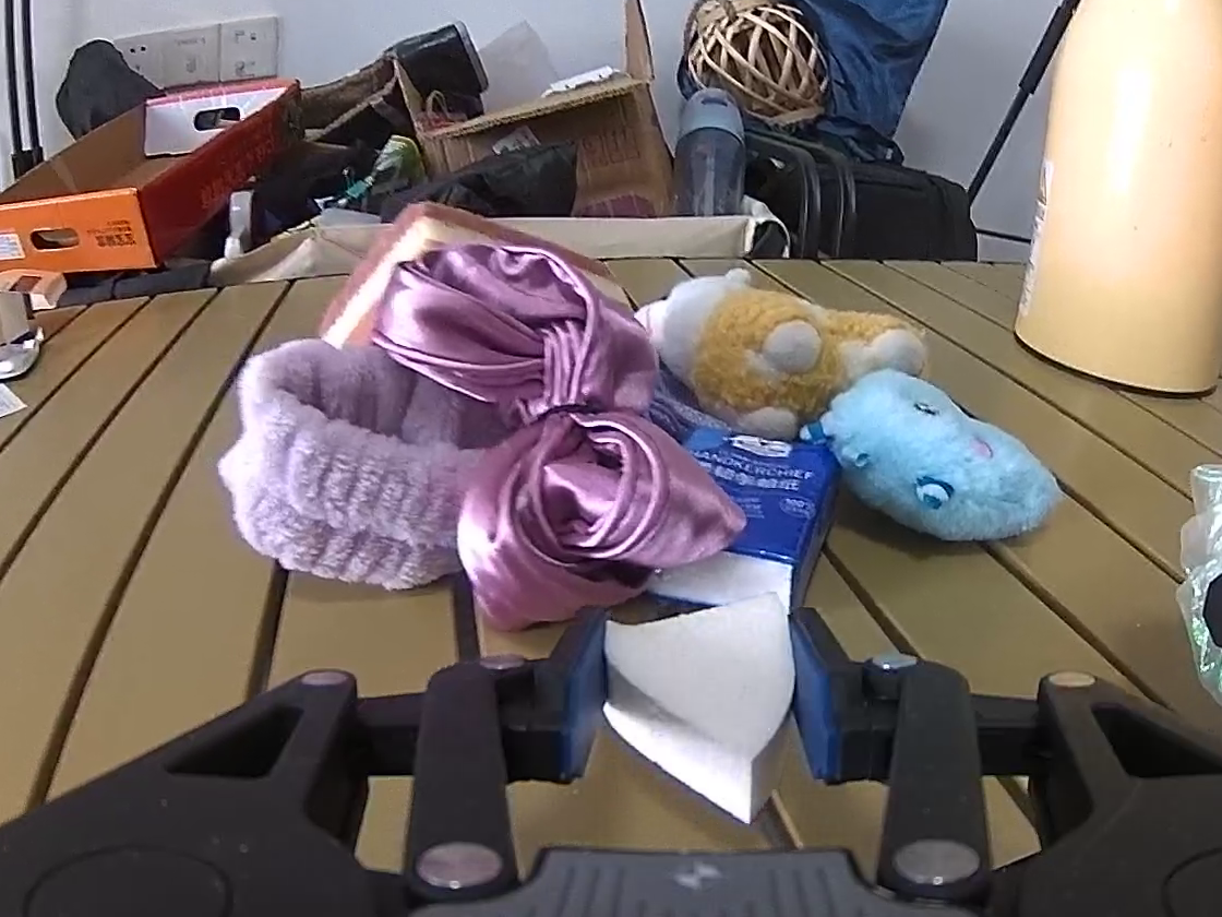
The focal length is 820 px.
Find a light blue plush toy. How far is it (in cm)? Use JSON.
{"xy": [937, 468], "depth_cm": 25.7}
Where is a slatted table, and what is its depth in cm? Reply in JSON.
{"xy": [108, 485], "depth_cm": 27.5}
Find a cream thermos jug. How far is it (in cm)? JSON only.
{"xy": [1150, 135], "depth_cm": 38.2}
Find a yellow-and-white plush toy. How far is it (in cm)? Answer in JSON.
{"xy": [785, 354], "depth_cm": 31.3}
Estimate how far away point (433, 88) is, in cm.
88.9
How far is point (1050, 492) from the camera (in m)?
0.269
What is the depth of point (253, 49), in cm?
92.5
